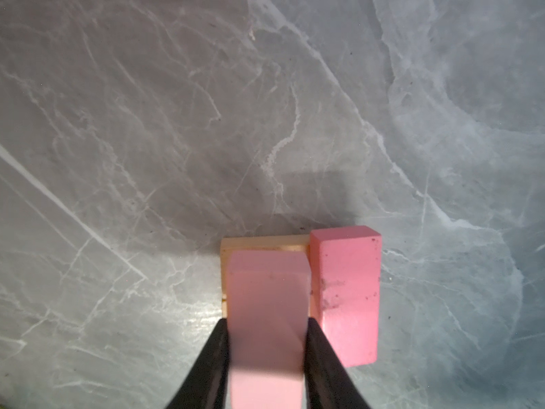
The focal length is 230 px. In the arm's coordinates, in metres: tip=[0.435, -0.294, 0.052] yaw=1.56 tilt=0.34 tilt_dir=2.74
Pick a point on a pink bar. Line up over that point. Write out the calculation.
Pink bar: at (267, 277)
Going straight down, the gripper lands at: (265, 333)
Error right in the image ≈ -0.001 m
Error up in the image ≈ 0.028 m
Image right, in the arm's axes = (cos(yaw), sin(yaw)) = (cos(1.56), sin(1.56)) = (0.011, 1.000)
Image up, in the arm's axes = (-sin(yaw), cos(yaw)) = (-1.000, 0.011)
Move = error right * image right + error up * image up = -0.001 * (0.011, 1.000) + 0.028 * (-1.000, 0.011) = (-0.028, -0.001) m
Goal = tip + move = (0.435, -0.294) + (-0.028, -0.001) = (0.407, -0.295) m
Length of the move = sqrt((-0.028)^2 + (-0.001)^2) = 0.028 m
Lined up already (within 0.02 m)? 0.028 >= 0.02, so no
